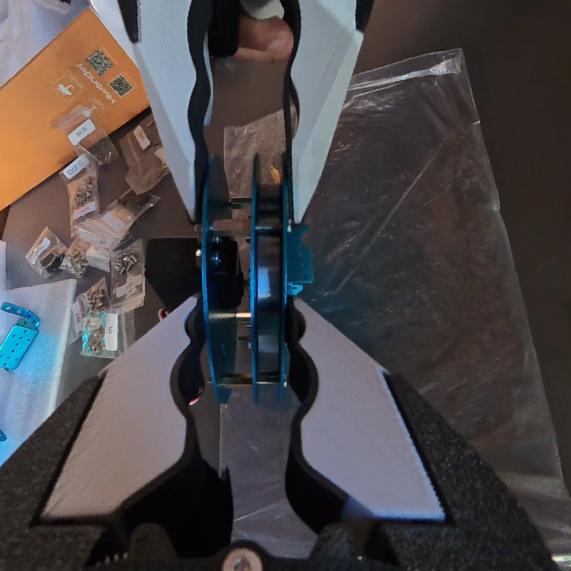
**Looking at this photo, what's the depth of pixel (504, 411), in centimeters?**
approx. 18.3 centimeters

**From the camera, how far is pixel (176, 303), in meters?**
approx. 0.166 meters

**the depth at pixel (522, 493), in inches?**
approx. 6.6 inches

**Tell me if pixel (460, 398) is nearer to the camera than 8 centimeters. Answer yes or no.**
no

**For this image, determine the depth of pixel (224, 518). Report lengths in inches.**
approx. 8.0 inches

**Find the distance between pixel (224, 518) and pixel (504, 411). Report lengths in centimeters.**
approx. 16.4 centimeters

